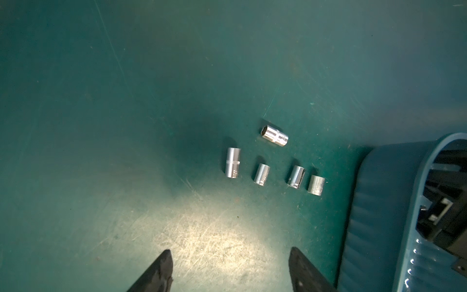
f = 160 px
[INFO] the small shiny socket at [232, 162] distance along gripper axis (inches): 2.5
